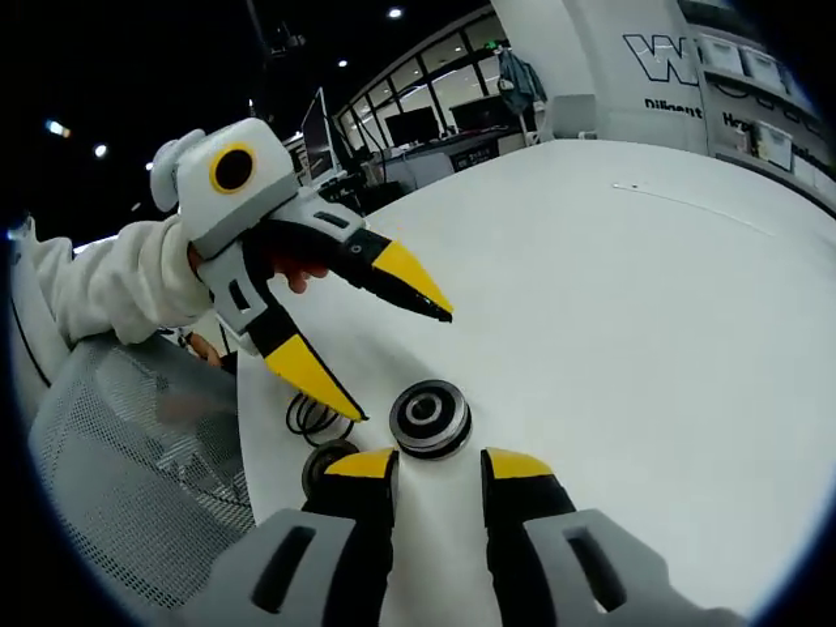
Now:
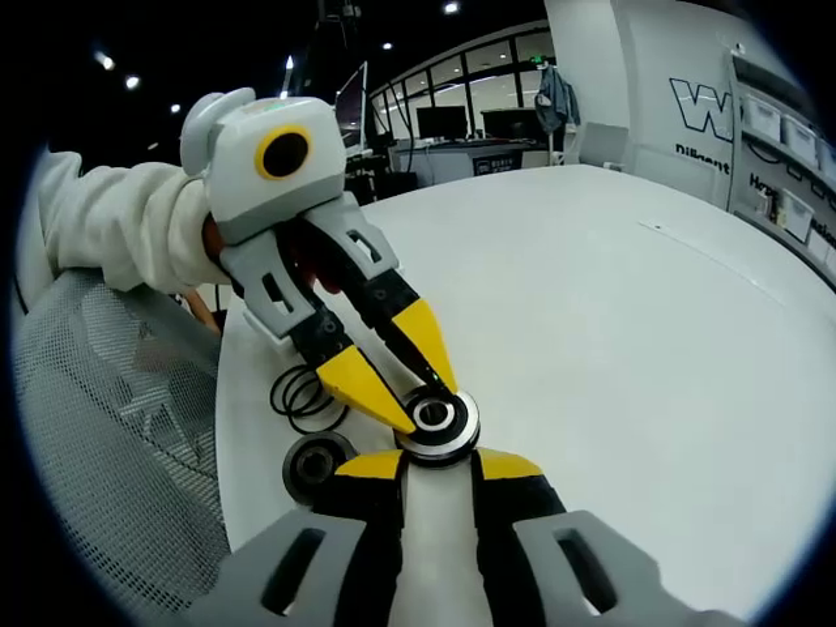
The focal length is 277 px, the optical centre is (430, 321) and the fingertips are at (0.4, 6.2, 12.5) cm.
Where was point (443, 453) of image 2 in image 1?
[433, 445]
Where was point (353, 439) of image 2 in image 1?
[359, 444]
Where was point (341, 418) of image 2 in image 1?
[350, 427]
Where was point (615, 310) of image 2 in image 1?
[600, 277]
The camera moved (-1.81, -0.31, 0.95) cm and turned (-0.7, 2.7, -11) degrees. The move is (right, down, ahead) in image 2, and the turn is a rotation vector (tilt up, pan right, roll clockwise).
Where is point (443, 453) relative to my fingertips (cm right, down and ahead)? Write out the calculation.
Same point in image 1: (433, 445)
Lens distortion: small
Without the rotation = (433, 445) rotated by (0.7, -2.7, 11) degrees = (397, 438)
Parallax in x = 397 − 443 = -46 px
Pixels from centre = 397 − 430 = -33 px
Depth = (focal length × move right − pixels from centre × move ahead) ÷ parallax = (277 × (-1.81) − (-33) × 0.95) ÷ (-46) = (-501.37 − (-31.35)) ÷ (-46) = -470.02 ÷ (-46) = 10.2 cm
Right of the camera ≈ 0.5 cm
Down from the camera ≈ 5.3 cm
Offset = (right, down, depth) − fingertips = (0.5, 5.3, 10.2) − (0.4, 6.2, 12.5) = (0.1, -0.9, -2.3) cm
Would the fingertips close on that exact spot? yes
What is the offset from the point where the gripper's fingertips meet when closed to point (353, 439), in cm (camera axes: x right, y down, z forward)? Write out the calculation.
Same point in image 1: (359, 444)
Lens distortion: small
Without the rotation = (359, 444) rotated by (0.7, -2.7, 11) degrees = (323, 425)
Parallax in x = 323 − 353 = -30 px
Pixels from centre = 323 − 430 = -107 px
Depth = (focal length × move right − pixels from centre × move ahead) ÷ parallax = (277 × (-1.81) − (-107) × 0.95) ÷ (-30) = (-501.37 − (-101.65)) ÷ (-30) = -399.72 ÷ (-30) = 13.3 cm
Right of the camera ≈ -4.1 cm
Down from the camera ≈ 6.2 cm
Offset = (right, down, depth) − fingertips = (-4.1, 6.2, 13.3) − (0.4, 6.2, 12.5) = (-4.5, 0.0, 0.8) cm
Would the fingertips close on that exact spot? maybe
